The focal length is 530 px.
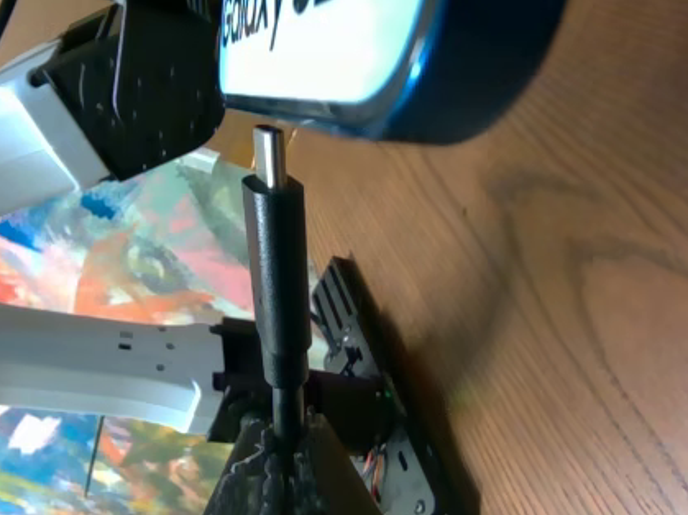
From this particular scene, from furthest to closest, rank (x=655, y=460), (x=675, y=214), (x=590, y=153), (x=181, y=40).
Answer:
1. (x=590, y=153)
2. (x=675, y=214)
3. (x=655, y=460)
4. (x=181, y=40)

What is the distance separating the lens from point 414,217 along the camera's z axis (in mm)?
509

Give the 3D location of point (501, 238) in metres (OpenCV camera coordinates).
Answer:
(0.112, -0.014, 0.403)

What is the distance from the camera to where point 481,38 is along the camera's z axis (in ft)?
0.107

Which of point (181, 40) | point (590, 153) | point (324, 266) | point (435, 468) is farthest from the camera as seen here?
point (324, 266)

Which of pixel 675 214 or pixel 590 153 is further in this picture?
pixel 590 153

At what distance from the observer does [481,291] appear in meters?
0.407

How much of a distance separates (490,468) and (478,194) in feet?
0.666

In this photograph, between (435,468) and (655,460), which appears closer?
(655,460)

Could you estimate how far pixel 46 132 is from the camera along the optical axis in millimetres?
204

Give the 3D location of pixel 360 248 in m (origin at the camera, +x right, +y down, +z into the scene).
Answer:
(0.016, -0.010, 0.588)

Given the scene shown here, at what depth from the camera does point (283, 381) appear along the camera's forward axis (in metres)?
0.084

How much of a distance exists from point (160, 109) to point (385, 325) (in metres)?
0.343

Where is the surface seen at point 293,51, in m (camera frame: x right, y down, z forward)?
(-0.005, -0.019, 0.050)

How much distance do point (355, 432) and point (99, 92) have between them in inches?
12.15

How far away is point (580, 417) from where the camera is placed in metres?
0.315

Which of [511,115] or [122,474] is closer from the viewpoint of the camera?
[511,115]

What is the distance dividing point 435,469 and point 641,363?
0.512ft

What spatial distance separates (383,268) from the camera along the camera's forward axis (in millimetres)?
534

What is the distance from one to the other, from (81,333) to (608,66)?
373 millimetres

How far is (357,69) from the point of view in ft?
0.120

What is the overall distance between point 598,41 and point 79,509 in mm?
1381

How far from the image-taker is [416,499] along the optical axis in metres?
0.373
